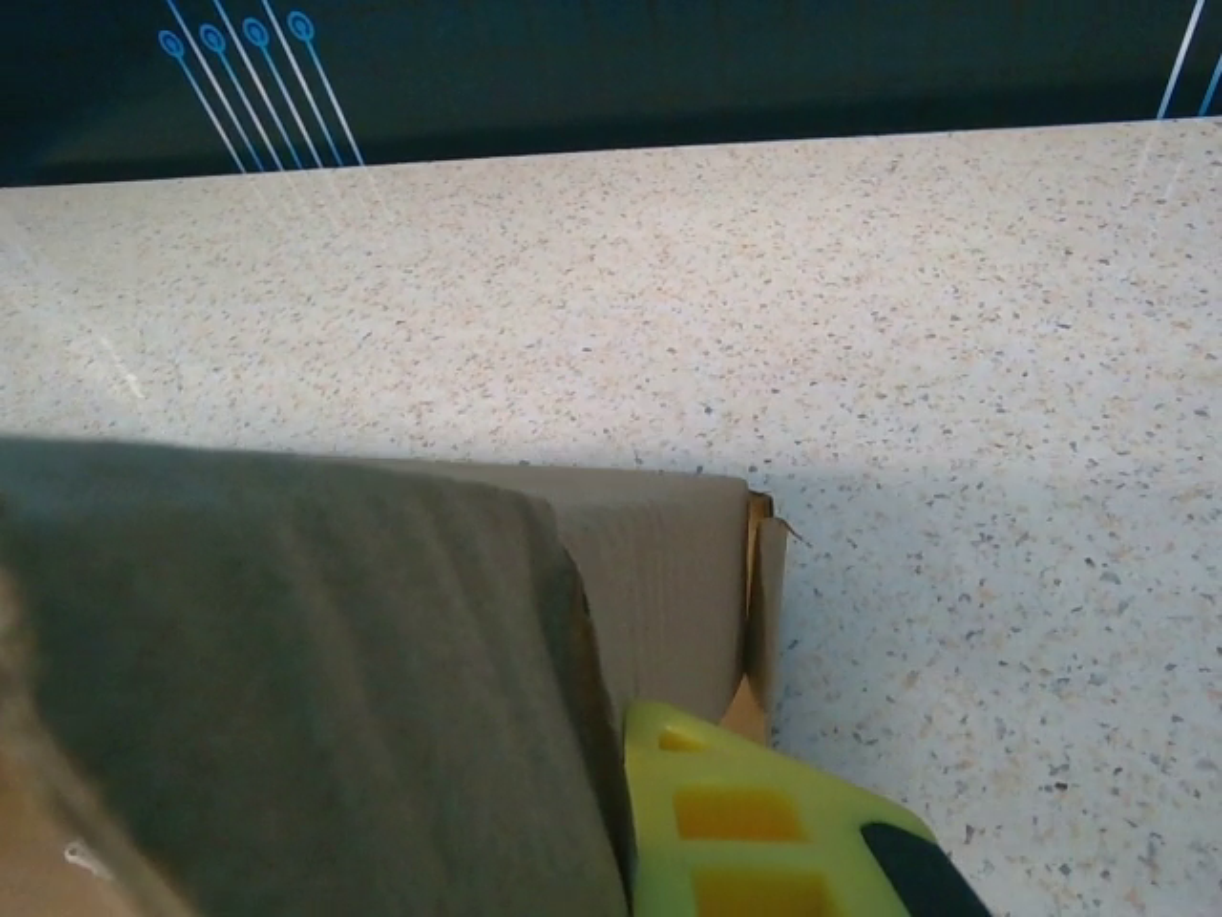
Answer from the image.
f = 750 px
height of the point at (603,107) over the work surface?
about 16 mm

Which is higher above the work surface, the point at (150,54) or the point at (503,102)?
the point at (150,54)

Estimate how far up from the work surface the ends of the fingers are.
about 129 mm

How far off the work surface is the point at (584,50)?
about 52 mm

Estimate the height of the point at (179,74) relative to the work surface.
about 66 mm

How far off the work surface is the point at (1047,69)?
about 19 mm

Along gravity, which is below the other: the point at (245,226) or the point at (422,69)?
the point at (245,226)

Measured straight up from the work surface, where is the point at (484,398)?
about 0 mm

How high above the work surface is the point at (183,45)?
about 84 mm

